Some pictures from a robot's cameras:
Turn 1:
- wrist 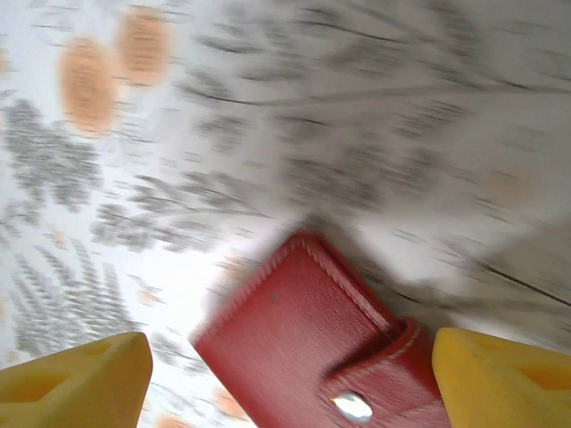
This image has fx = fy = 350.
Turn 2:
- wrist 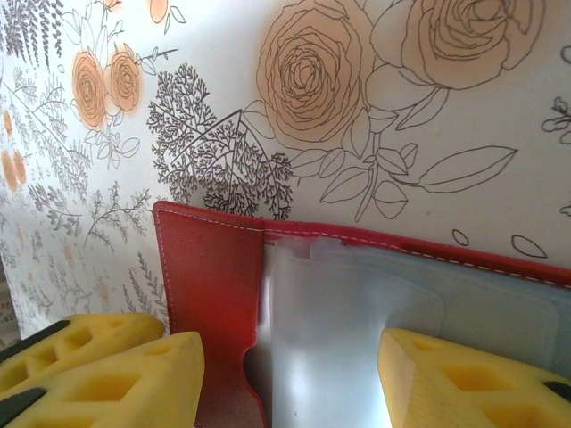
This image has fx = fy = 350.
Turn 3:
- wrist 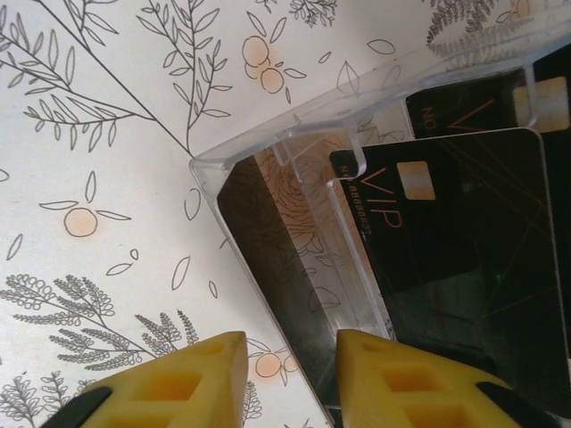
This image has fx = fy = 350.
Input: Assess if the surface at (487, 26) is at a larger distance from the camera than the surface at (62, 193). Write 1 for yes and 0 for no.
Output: 1
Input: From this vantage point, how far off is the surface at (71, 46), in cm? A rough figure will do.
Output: 10 cm.
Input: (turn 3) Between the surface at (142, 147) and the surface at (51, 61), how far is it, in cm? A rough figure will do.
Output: 3 cm.
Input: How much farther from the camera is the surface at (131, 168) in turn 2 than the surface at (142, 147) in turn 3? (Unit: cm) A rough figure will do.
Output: 7 cm.
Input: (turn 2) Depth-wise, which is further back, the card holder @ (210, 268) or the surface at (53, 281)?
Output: The surface at (53, 281).
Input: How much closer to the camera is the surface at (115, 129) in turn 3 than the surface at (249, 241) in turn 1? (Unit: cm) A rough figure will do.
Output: 3 cm.
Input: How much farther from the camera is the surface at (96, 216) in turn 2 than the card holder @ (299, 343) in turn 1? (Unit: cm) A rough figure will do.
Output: 10 cm.
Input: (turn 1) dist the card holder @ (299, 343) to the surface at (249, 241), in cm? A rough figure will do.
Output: 4 cm.
